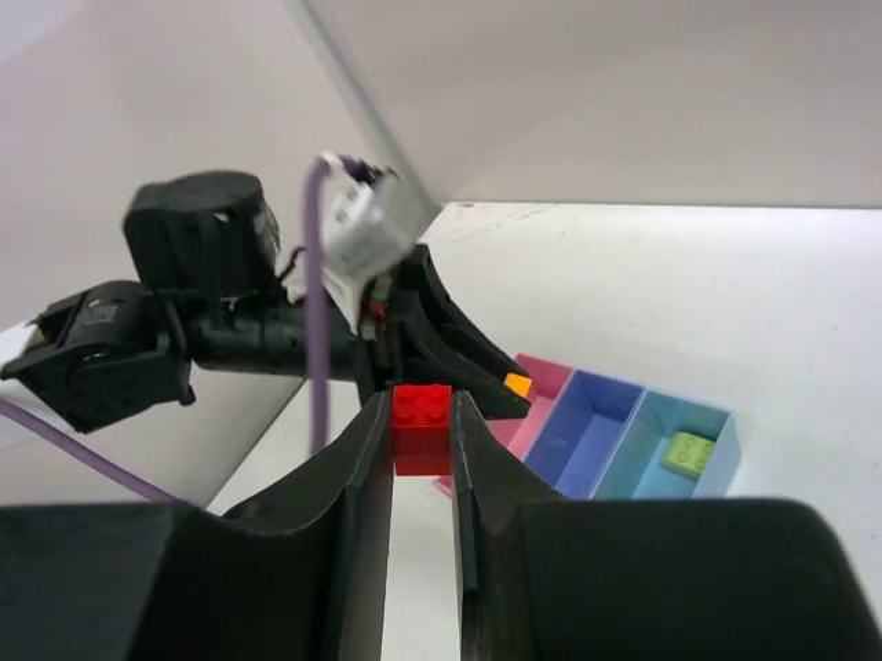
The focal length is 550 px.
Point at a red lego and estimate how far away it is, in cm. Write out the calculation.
Position in the image: (421, 406)
Endpoints: (421, 386), (421, 474)
Apparent size = 474 - 386 = 88 px
Real size ≈ 2.3 cm
Depth = focal length × real size / apparent size = 550 × 2.3 / 88 = 14.4 cm
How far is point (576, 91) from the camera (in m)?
0.665
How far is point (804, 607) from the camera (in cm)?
3.0
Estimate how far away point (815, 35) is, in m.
0.472
